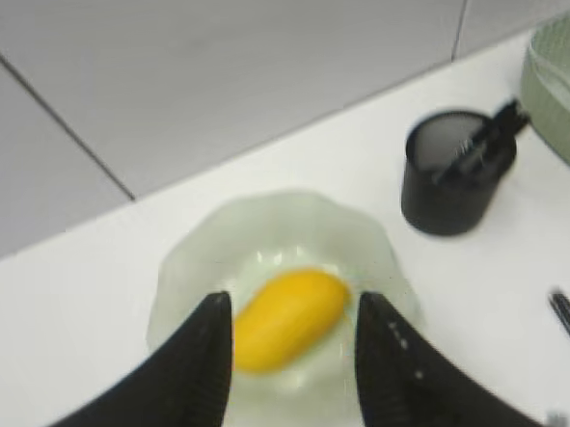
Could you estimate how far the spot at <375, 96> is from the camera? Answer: 20.7 inches
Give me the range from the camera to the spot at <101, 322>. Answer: 17.9 inches
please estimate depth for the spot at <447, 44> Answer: 20.5 inches
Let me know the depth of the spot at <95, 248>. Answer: 19.4 inches
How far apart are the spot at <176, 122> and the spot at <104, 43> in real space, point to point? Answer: 4.5 inches
